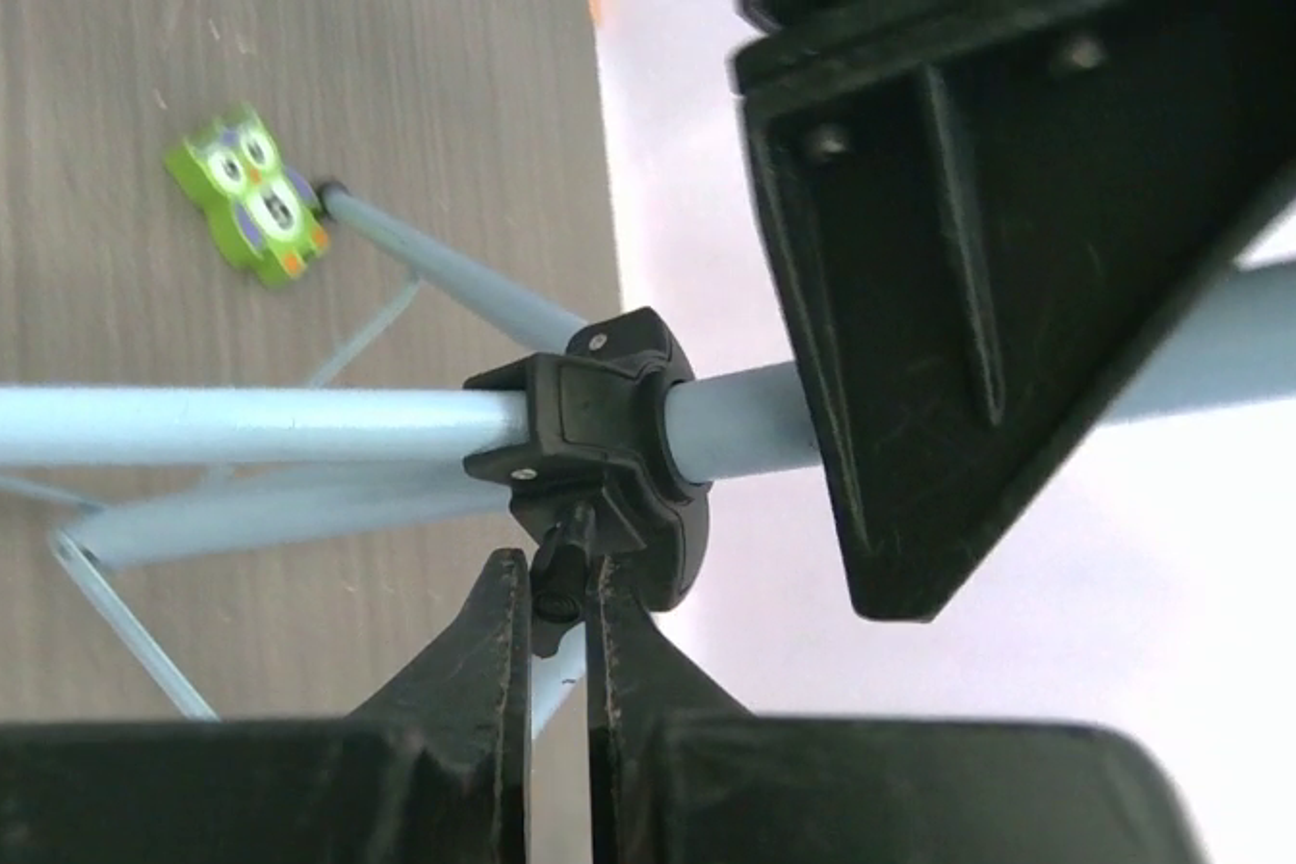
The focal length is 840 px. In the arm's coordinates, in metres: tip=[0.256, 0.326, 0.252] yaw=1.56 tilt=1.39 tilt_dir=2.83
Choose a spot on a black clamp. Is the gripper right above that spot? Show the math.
Black clamp: pixel (603, 499)
Spot straight below the gripper: (562, 572)
Gap right in the picture ≈ -0.001 m
Gap up in the picture ≈ 0.012 m
Picture right, in the arm's axes = (cos(yaw), sin(yaw)) = (cos(1.56), sin(1.56)) = (0.011, 1.000)
Picture up, in the arm's axes = (-sin(yaw), cos(yaw)) = (-1.000, 0.011)
Move = gap right × picture right + gap up × picture up = -0.001 × (0.011, 1.000) + 0.012 × (-1.000, 0.011) = (-0.012, -0.001) m
Goal = tip + move = (0.256, 0.326) + (-0.012, -0.001) = (0.244, 0.325) m
Distance to move = √((-0.012)² + (-0.001)²) = 0.012 m
Lined up (within 0.02 m)? 0.012 < 0.02, so yes
